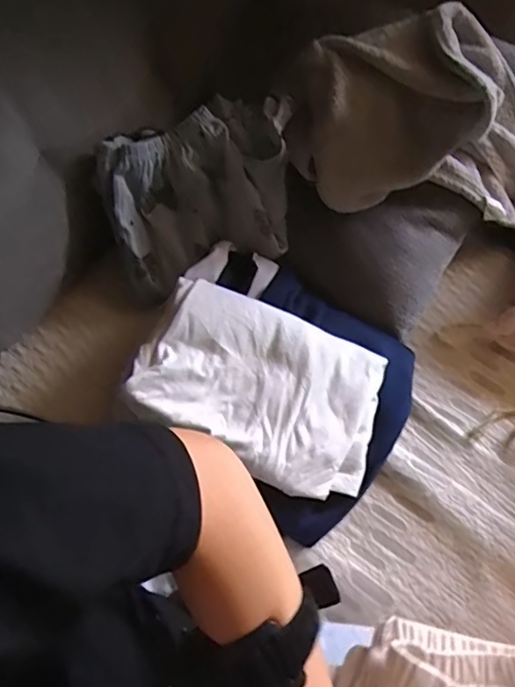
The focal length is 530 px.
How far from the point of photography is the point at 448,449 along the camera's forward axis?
1.858 feet

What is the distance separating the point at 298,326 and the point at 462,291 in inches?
9.60

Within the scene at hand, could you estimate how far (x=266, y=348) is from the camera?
529 millimetres

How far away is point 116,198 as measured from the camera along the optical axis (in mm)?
580

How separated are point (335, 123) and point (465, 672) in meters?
0.504

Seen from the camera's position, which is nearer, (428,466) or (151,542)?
(151,542)

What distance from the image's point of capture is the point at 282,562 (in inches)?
10.68

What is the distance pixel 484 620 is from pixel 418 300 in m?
0.328

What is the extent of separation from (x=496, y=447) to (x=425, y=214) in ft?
0.882

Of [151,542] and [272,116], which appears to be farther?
[272,116]

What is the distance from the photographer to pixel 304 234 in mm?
617

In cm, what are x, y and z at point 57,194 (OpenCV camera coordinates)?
(-24.1, -17.9, 64.1)

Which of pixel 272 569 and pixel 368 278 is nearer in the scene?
pixel 272 569

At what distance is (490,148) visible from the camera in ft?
1.957

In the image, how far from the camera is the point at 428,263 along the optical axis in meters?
0.614

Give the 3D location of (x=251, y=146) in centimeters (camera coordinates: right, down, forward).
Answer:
(-0.6, -22.2, 60.0)

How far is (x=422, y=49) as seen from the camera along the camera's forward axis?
1.851 feet

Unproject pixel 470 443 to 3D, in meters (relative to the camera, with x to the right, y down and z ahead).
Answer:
(0.226, 0.106, 0.565)

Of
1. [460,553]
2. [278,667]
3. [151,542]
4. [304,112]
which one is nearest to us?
[151,542]

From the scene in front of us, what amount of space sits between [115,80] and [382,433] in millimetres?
474

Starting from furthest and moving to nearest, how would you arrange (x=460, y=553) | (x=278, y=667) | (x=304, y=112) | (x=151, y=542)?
(x=304, y=112), (x=460, y=553), (x=278, y=667), (x=151, y=542)

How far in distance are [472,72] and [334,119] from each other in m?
0.138

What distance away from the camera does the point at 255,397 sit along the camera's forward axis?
0.513 metres
